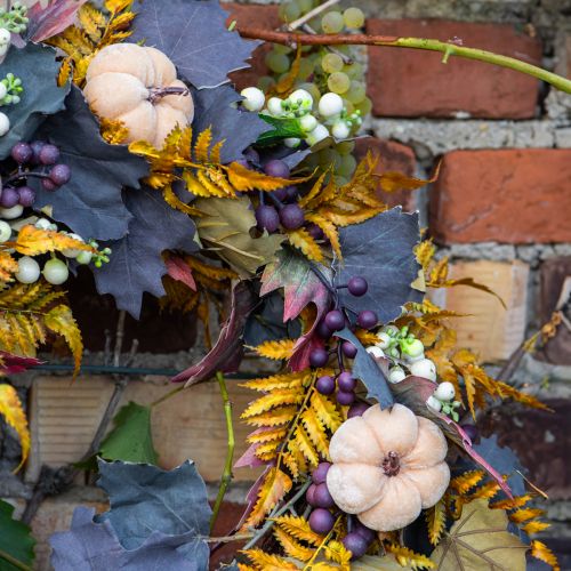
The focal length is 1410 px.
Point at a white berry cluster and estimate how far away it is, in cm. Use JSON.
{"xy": [306, 113], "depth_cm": 92.2}
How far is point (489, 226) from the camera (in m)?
1.052
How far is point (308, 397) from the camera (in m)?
0.899
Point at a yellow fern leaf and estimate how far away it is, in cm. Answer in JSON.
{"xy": [66, 331], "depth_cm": 86.7}
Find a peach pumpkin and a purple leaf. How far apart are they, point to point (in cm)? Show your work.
Peach pumpkin: at (387, 466), depth ≈ 86.1 cm
Purple leaf: at (298, 296), depth ≈ 89.2 cm
Gap in the image plane ≈ 11.7 cm
Depth gap = 89.2 − 86.1 = 3.1 cm
Total distance = √(gap in the image plane² + depth gap²) = √(11.7² + 3.1²) = 12.1 cm
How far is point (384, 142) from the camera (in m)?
1.035
